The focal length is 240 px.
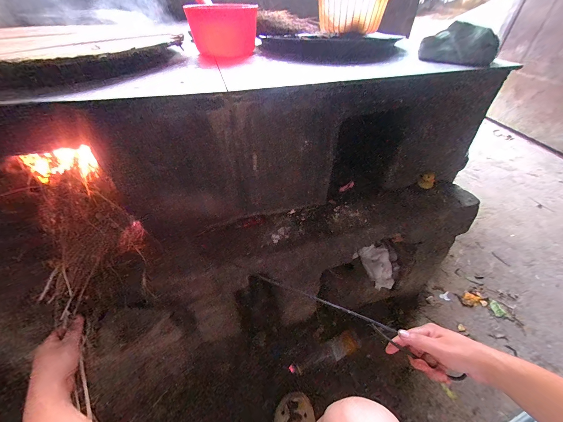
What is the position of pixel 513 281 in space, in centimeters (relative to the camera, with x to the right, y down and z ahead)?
(91.3, 27.9, 95.3)

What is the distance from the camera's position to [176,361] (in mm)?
717

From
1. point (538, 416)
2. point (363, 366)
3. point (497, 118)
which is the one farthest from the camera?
point (497, 118)

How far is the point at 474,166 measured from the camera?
1526 millimetres

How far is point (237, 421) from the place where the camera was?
2.250 feet

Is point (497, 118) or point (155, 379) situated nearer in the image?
point (155, 379)

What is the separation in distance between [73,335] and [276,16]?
87.8 centimetres

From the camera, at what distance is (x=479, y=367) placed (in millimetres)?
329

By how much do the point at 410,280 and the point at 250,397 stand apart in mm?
628

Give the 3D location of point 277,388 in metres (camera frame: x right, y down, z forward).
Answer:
(-0.011, 0.540, 0.738)

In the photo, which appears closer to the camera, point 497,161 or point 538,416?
point 538,416

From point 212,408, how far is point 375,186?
0.808 meters

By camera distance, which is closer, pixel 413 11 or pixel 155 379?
pixel 155 379

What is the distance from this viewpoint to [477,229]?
44.98 inches

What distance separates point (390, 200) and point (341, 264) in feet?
0.869

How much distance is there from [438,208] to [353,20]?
0.689 metres

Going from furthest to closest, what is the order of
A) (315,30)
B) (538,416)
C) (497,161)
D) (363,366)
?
(497,161) > (363,366) > (315,30) > (538,416)

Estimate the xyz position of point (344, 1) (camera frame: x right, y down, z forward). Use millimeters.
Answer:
(208, -689, 798)

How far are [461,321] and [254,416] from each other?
0.762 meters

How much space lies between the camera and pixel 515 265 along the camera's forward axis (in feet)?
3.311

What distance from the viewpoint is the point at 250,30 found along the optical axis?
0.633m

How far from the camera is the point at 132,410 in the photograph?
2.079ft

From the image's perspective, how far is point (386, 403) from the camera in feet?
2.338
